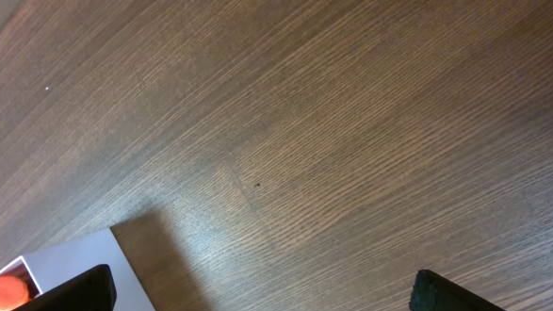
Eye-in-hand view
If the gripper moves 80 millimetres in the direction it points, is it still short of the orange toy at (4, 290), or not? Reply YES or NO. YES
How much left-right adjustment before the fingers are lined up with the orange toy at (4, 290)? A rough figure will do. 236 millimetres left
